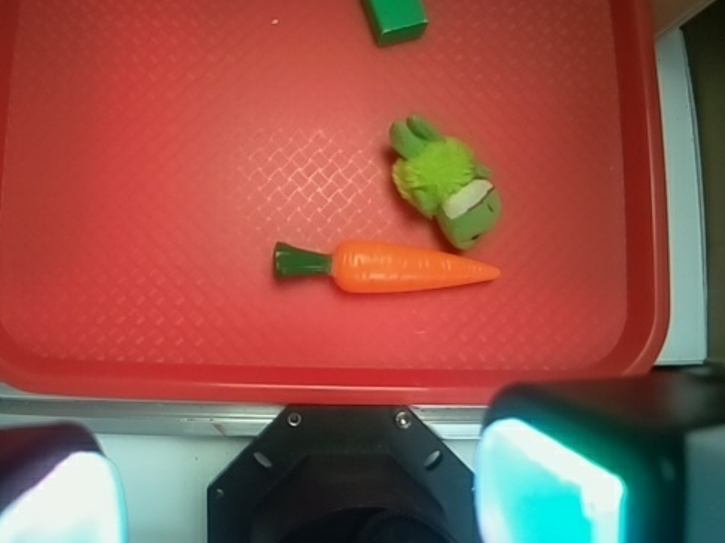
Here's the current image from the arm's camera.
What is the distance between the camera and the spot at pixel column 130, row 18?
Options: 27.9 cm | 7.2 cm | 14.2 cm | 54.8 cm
27.9 cm
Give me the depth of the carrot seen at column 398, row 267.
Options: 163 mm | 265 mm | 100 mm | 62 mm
265 mm
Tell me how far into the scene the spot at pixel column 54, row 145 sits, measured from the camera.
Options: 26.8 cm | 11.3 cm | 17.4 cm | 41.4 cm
26.8 cm
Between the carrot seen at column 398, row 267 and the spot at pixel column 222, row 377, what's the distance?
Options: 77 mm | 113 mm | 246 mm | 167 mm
113 mm
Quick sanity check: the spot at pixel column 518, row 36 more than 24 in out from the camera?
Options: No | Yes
No
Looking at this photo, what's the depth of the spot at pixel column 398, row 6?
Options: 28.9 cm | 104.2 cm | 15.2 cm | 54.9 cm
28.9 cm
